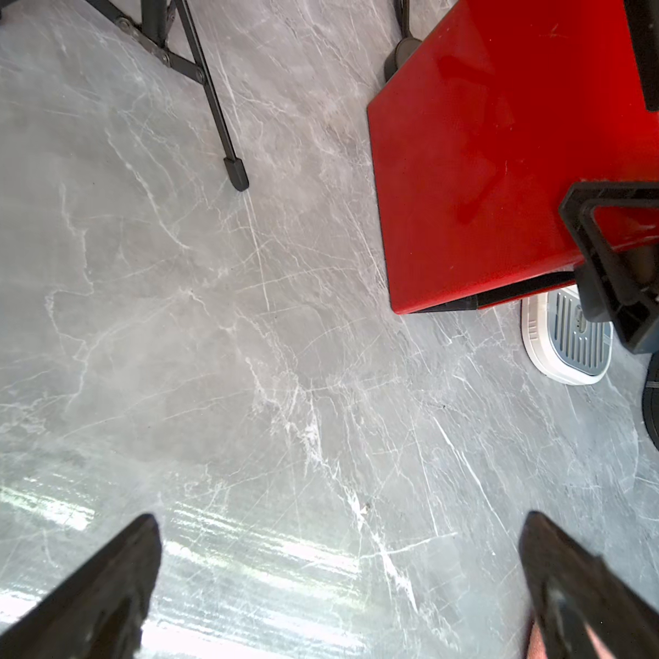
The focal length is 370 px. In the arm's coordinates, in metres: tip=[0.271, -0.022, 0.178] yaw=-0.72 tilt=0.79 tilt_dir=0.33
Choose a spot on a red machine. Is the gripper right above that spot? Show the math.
Red machine: at (510, 113)
Where the gripper would land: (229, 453)
Gap right in the image ≈ 0.125 m
Gap up in the image ≈ 0.185 m
Image right, in the arm's axes = (cos(yaw), sin(yaw)) = (cos(-0.72), sin(-0.72)) = (0.752, -0.659)
Image up, in the arm's axes = (-sin(yaw), cos(yaw)) = (0.659, 0.752)
Move = gap right × image right + gap up × image up = 0.125 × (0.752, -0.659) + 0.185 × (0.659, 0.752) = (0.216, 0.057) m
Target = tip + move = (0.271, -0.022) + (0.216, 0.057) = (0.487, 0.035) m
Length of the move = √(0.216² + 0.057²) = 0.223 m
Lined up (within 0.02 m)? 0.223 ≥ 0.02, so no
